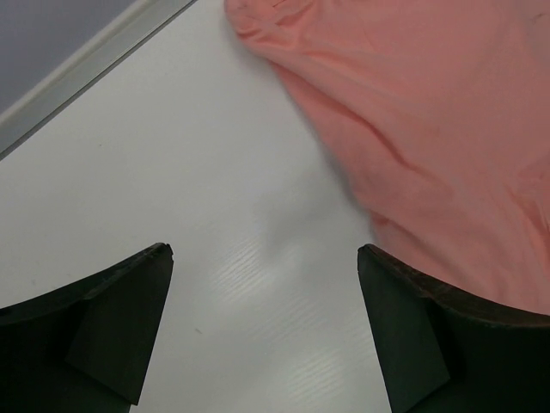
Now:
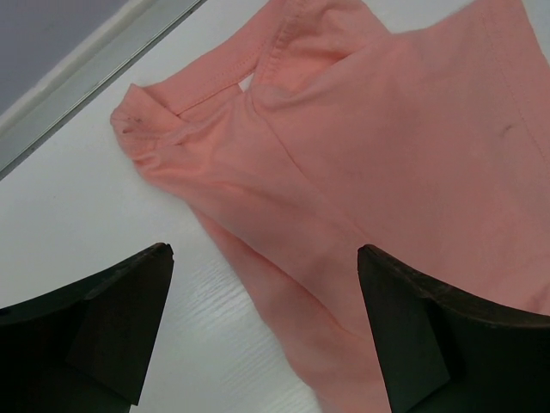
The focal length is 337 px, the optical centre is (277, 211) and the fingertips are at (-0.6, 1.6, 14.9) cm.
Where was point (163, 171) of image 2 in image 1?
[264, 43]
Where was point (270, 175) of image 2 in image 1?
[349, 48]
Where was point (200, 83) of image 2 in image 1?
out of view
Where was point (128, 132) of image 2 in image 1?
[241, 8]
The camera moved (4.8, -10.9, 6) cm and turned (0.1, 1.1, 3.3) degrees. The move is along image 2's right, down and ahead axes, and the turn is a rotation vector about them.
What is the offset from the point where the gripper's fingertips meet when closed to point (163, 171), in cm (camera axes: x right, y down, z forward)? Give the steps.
Match in image 1: (264, 43)
Lens distortion: small
Without the rotation = (264, 43) rotated by (-0.1, -1.1, -3.3) degrees = (248, 45)
Disparity in y = 45 − 171 = -126 px
Pixels from centre = 45 − 211 = -166 px
Depth = (focal length × move down − pixels from centre × move ahead) / disparity = (337 × (-10.9) − (-166) × 6) / (-126) = (-3673.3 − (-996)) / (-126) = -2677.3 / (-126) = 21.2 cm
Right of the camera = (x − centre x) × depth / focal length = (163 − 277) × 21.2 / 337 = -7.2 cm
Down from the camera = (y − centre y) × depth / focal length = (171 − 211) × 21.2 / 337 = -2.5 cm
Offset = (right, down, depth) − fingertips = (-7.2, -2.5, 21.2) − (-0.6, 1.6, 14.9) = (-6.6, -4.1, 6.3) cm
Is that point where the fingertips would close? no
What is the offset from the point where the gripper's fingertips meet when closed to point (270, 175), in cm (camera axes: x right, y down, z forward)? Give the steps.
Match in image 1: (349, 48)
Lens distortion: small
Without the rotation = (349, 48) rotated by (-0.1, -1.1, -3.3) degrees = (333, 46)
Disparity in y = 46 − 175 = -129 px
Pixels from centre = 46 − 211 = -165 px
Depth = (focal length × move down − pixels from centre × move ahead) / disparity = (337 × (-10.9) − (-165) × 6) / (-129) = (-3673.3 − (-990)) / (-129) = -2683.3 / (-129) = 20.8 cm
Right of the camera = (x − centre x) × depth / focal length = (270 − 277) × 20.8 / 337 = -0.4 cm
Down from the camera = (y − centre y) × depth / focal length = (175 − 211) × 20.8 / 337 = -2.2 cm
Offset = (right, down, depth) − fingertips = (-0.4, -2.2, 20.8) − (-0.6, 1.6, 14.9) = (0.2, -3.8, 5.9) cm
Is that point where the fingertips would close? no
